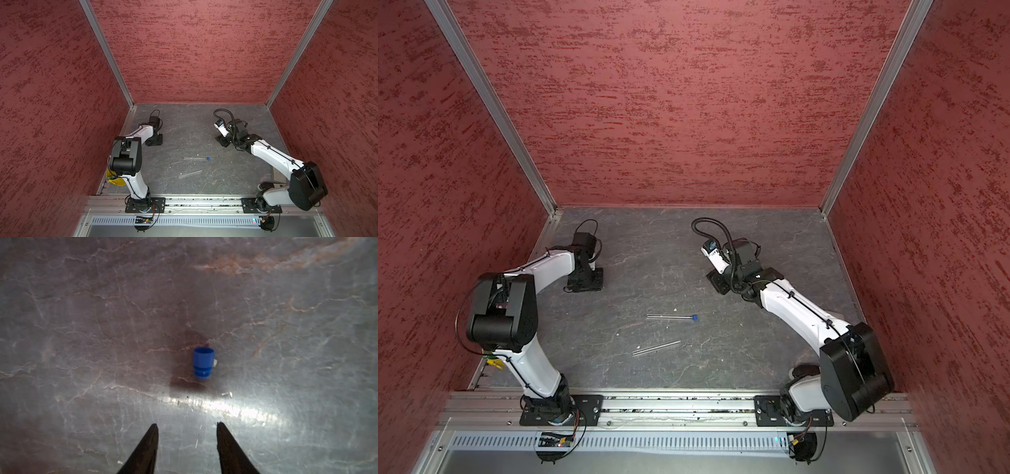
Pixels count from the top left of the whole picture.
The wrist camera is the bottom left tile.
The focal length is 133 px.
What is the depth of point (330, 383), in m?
0.102
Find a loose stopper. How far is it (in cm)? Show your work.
Position in the image: (204, 362)
Edges: (193, 363), (213, 363)
Size in the image = 213 - 193 = 20 px
Actual size ≈ 1.5 cm
Depth = focal length × actual size / size in the image = 133 × 1.5 / 20 = 10.0 cm
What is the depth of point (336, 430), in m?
0.111
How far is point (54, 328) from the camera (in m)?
0.113
